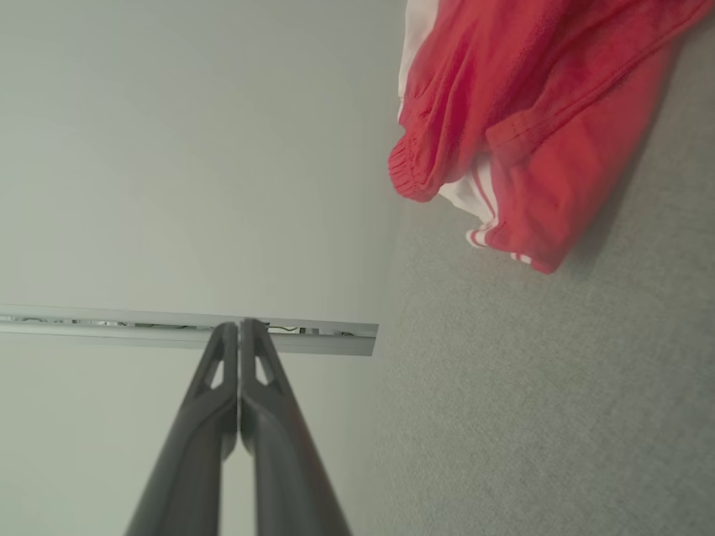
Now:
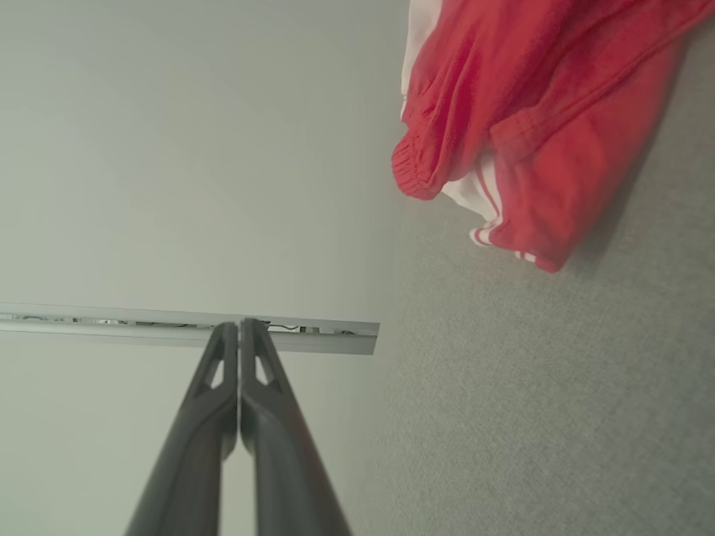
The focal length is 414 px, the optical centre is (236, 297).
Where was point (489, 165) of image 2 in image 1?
[485, 168]
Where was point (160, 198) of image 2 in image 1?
[159, 200]
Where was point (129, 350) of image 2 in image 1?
[128, 352]
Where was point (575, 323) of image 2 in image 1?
[571, 324]
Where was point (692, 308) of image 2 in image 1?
[685, 309]
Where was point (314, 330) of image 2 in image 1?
[314, 331]
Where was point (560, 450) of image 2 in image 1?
[556, 450]
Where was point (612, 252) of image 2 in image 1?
[607, 253]
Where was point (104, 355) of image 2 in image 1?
[103, 357]
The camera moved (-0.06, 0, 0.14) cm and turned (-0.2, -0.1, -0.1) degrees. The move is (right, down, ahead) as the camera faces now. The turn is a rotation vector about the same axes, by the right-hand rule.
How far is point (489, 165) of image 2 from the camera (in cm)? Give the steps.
In image 1: (485, 168)
Lens distortion: small
Corrected for the turn = (485, 168) rotated by (0.2, 0.1, 0.1) degrees = (486, 167)
Shift in x = 486 − 489 = -3 px, too small to triangulate
Depth ≈ 23.5 cm
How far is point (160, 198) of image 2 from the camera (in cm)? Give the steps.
In image 1: (159, 200)
Lens distortion: small
Corrected for the turn = (159, 200) rotated by (0.2, 0.1, 0.1) degrees = (160, 198)
Shift in x = 160 − 160 = 0 px, too small to triangulate
Depth ≈ 71.6 cm
